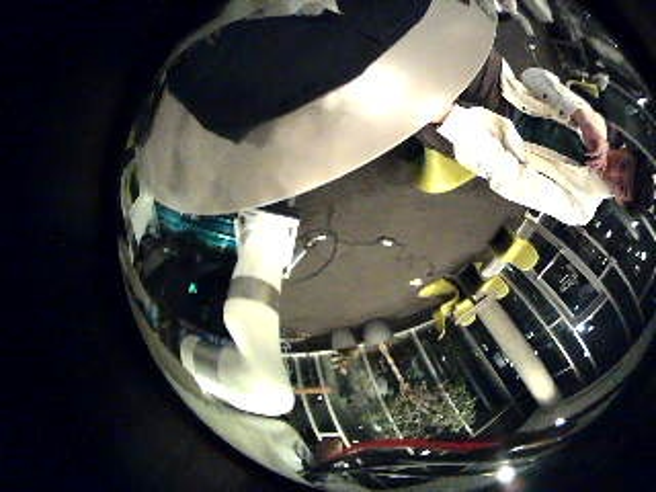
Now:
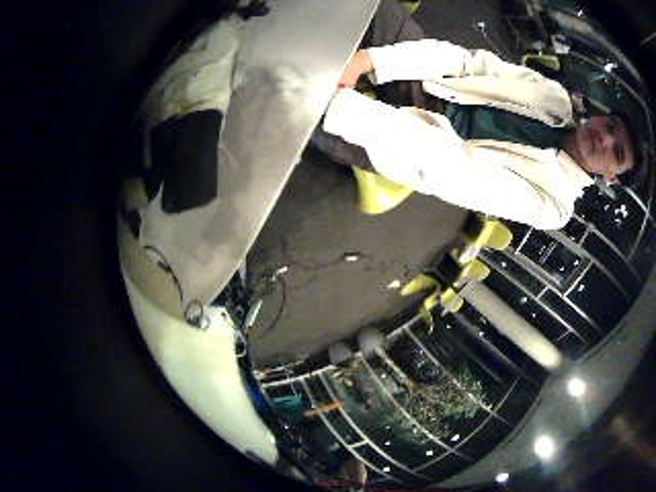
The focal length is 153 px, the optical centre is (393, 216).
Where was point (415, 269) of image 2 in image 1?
[439, 272]
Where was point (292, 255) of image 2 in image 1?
[334, 224]
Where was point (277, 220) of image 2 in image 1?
[332, 187]
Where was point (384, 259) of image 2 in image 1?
[415, 253]
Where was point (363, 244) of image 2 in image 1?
[402, 233]
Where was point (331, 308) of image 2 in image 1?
[351, 290]
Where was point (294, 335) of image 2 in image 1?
[306, 309]
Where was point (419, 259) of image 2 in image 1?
[445, 262]
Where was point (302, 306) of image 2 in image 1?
[326, 280]
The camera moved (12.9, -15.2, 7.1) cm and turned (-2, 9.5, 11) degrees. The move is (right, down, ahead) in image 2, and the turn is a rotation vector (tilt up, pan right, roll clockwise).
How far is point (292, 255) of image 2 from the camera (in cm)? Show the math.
Match in image 1: (334, 224)
Lens distortion: too large to triangulate
Estimated depth ≈ 98.1 cm
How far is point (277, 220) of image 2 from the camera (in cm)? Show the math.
Match in image 1: (332, 187)
Lens distortion: too large to triangulate
Estimated depth ≈ 81.7 cm
